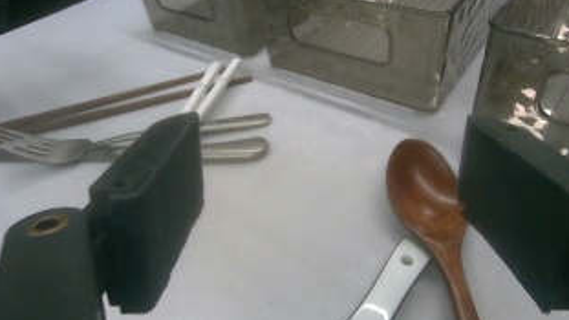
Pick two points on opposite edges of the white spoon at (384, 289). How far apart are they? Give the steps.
Actual size ~ 1.3 cm
Opposite edges: (374, 283), (401, 301)
Size in pixels = sqrt((401 - 374)**2 + (301 - 283)**2) = 32 px
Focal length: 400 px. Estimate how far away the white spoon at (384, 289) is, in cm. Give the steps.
Distance = focal length * actual size / size in pixels = 400 * 1.3 / 32 = 16.2 cm
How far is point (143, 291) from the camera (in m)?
0.071
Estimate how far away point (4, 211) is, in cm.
25.0
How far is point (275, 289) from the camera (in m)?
0.191
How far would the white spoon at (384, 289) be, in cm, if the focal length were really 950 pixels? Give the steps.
Distance = focal length * actual size / size in pixels = 950 * 1.3 / 32 = 38.6 cm
